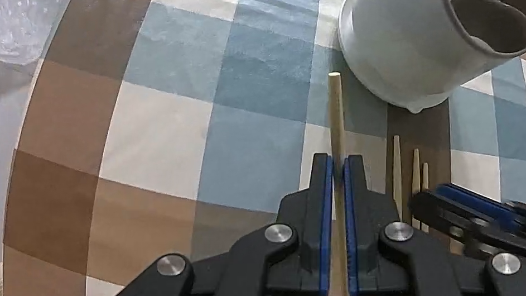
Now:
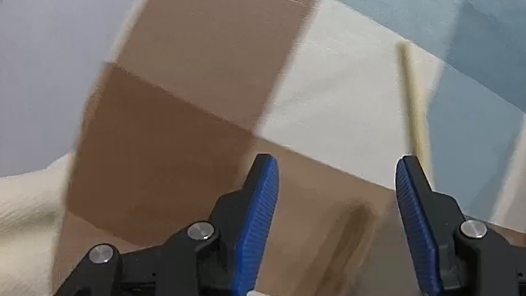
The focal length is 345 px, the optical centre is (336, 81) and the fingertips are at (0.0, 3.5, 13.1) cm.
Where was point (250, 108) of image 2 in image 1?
[93, 162]
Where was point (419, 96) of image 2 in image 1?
[196, 132]
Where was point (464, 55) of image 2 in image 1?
[231, 93]
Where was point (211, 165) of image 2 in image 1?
[77, 201]
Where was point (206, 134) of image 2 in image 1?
[72, 183]
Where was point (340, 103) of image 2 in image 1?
[143, 148]
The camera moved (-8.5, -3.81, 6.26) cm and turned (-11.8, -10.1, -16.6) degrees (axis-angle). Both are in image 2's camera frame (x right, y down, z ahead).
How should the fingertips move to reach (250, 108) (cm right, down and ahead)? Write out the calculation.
In image 1: (93, 162)
Lens distortion: large, but it mostly cancels out here
Corrected for the turn = (93, 162) rotated by (11.8, 10.1, 16.6) degrees = (174, 30)
Parallax in y = 30 − 108 = -78 px
Pixels from centre = 30 − 81 = -51 px
Depth = (focal length × move down − pixels from centre × move ahead) ÷ parallax = (345 × (-3.81) − (-51) × 6.26) ÷ (-78) = (-1314.45 − (-319.26)) ÷ (-78) = -995.19 ÷ (-78) = 12.8 cm
Right of the camera = (x − centre x) × depth ÷ focal length = (250 − 336) × 12.8 ÷ 345 = -3.2 cm
Down from the camera = (y − centre y) × depth ÷ focal length = (108 − 81) × 12.8 ÷ 345 = 1.0 cm
Offset = (right, down, depth) − fingertips = (-3.2, 1.0, 12.8) − (0.0, 3.5, 13.1) = (-3.2, -2.5, -0.3) cm
Between the fingers? no
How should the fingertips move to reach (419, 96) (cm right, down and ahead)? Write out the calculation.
In image 1: (196, 132)
Lens distortion: too large to triangulate
Depth by eye ≈ 14.9 cm
Right of the camera = (x − centre x) × depth ÷ focal length = (419 − 336) × 14.9 ÷ 345 = 3.6 cm
Down from the camera = (y − centre y) × depth ÷ focal length = (96 − 81) × 14.9 ÷ 345 = 0.6 cm
Offset = (right, down, depth) − fingertips = (3.6, 0.6, 14.9) − (0.0, 3.5, 13.1) = (3.6, -2.9, 1.8) cm
Between the fingers? no
